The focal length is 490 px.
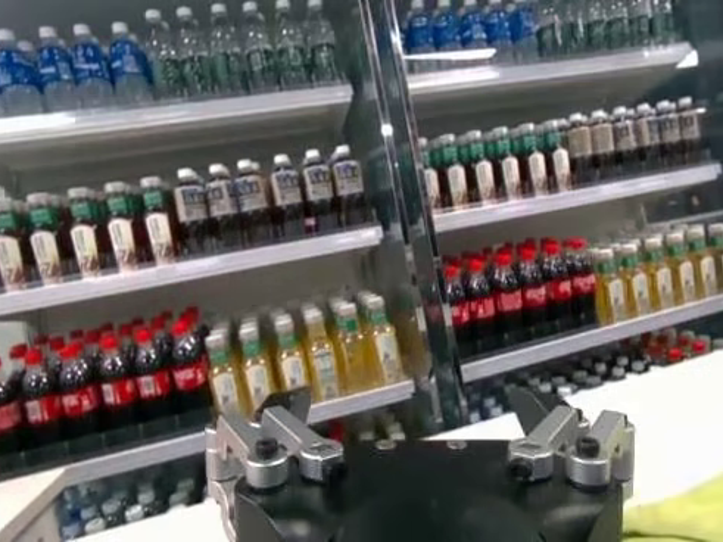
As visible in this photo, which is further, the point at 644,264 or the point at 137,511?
the point at 644,264

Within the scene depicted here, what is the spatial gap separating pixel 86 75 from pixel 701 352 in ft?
5.308

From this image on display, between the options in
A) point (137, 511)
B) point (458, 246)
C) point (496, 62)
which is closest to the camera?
point (137, 511)

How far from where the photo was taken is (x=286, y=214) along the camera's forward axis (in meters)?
1.105

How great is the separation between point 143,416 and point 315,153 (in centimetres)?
67.5

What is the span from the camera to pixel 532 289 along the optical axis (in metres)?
1.188

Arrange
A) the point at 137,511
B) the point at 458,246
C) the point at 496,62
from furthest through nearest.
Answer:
1. the point at 458,246
2. the point at 496,62
3. the point at 137,511

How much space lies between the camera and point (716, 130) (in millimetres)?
1303

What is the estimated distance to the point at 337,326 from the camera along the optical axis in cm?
111.5

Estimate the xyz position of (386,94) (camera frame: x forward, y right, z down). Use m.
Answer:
(1.025, 0.053, -0.369)

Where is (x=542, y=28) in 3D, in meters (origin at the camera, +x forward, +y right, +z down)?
(1.232, 0.466, -0.622)

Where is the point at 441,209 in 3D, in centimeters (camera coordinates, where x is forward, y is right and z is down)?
(115.5, 19.0, -14.5)

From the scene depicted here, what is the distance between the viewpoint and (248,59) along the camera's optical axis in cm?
110.4

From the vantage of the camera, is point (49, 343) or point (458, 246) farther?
point (458, 246)

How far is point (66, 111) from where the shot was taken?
3.414ft

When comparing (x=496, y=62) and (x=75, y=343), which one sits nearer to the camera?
(x=75, y=343)

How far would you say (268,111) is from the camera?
1107mm

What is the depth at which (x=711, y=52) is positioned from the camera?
50.18 inches

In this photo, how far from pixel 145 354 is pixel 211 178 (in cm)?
39.4

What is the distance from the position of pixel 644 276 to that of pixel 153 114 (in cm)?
124.9

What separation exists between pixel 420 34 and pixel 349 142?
0.304 m

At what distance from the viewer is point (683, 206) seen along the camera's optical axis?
4.785 feet

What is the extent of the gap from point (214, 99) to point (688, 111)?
4.070ft
